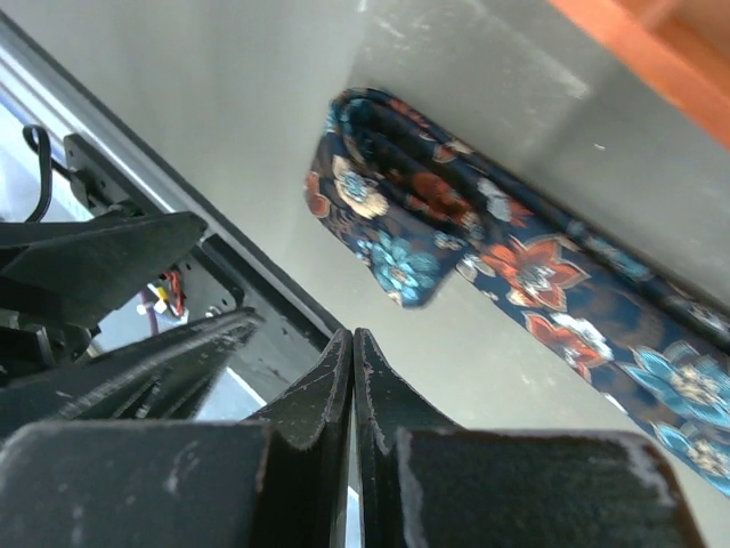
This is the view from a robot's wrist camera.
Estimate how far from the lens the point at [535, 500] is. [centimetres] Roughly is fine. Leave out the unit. 3
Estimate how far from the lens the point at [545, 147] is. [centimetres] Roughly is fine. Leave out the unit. 16
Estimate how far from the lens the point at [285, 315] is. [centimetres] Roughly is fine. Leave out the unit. 32
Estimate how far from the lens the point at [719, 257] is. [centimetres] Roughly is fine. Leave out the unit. 14
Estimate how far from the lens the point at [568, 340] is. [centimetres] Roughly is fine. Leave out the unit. 18
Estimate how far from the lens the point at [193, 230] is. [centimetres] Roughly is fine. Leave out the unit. 20
